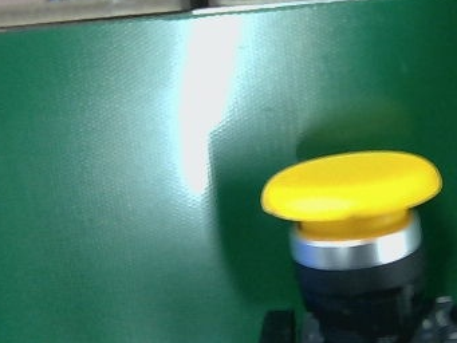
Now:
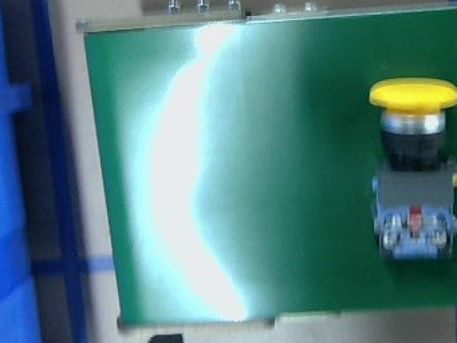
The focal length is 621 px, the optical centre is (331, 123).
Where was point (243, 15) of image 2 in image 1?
[185, 0]
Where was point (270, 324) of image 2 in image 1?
out of view
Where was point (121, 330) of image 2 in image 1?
out of view
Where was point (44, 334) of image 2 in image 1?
out of view
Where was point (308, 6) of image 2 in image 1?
out of view
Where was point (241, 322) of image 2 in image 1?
out of view
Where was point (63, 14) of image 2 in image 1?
out of view
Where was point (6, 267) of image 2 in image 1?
out of view
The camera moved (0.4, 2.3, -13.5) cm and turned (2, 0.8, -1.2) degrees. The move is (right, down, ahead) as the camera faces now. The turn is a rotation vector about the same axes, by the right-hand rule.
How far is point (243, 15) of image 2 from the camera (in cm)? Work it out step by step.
In image 1: (185, 0)
Lens distortion: small
Corrected for the turn = (185, 0) rotated by (-2, -0.8, 1.2) degrees = (179, 19)
Shift in x = 179 - 243 = -64 px
Pixels from centre = 179 - 331 = -152 px
Depth = (focal length × move right - pixels from centre × move ahead) / shift = (621 × 0.4 - (-152) × (-13.5)) / (-64) = (248.4 - 2052) / (-64) = -1803.6 / (-64) = 28.2 cm
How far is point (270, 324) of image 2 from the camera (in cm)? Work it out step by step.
In image 1: out of view, so can't triangulate
Depth by eye ≈ 31.4 cm
